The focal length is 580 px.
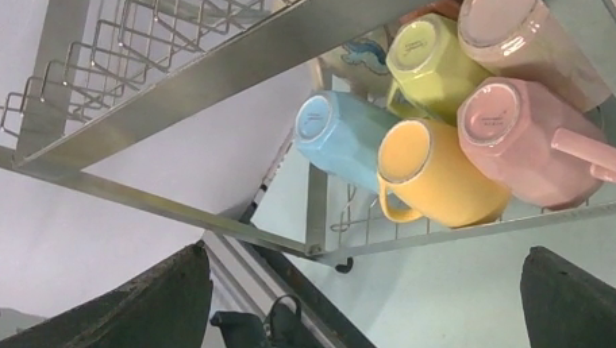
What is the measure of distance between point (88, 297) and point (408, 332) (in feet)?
1.543

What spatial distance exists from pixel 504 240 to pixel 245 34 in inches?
14.76

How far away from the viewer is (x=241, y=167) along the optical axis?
880mm

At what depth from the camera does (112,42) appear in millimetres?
498

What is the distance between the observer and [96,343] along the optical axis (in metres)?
0.090

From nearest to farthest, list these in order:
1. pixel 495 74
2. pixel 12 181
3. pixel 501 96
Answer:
pixel 501 96, pixel 495 74, pixel 12 181

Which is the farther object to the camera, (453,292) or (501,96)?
(453,292)

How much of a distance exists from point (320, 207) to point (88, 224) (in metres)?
0.328

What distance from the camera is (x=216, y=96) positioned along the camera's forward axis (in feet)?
0.983

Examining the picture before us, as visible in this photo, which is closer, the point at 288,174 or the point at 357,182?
the point at 357,182

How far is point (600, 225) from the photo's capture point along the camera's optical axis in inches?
18.61

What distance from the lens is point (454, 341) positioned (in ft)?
1.779

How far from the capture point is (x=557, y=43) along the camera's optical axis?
39.6 cm

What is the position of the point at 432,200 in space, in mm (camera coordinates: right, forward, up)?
(100, 454, -21)

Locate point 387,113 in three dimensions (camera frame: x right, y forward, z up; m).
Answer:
(0.077, 0.555, 0.057)

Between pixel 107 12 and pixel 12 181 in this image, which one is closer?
pixel 107 12

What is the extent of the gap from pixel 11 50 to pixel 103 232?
0.259 meters

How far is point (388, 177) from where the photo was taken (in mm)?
458

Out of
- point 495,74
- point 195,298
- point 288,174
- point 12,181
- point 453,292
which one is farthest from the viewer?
point 288,174

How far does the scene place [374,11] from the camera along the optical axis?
0.226 m

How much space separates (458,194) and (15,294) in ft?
1.952

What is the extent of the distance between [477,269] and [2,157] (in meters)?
0.406

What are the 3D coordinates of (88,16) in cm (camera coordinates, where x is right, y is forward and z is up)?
(-17.5, 49.3, 12.6)
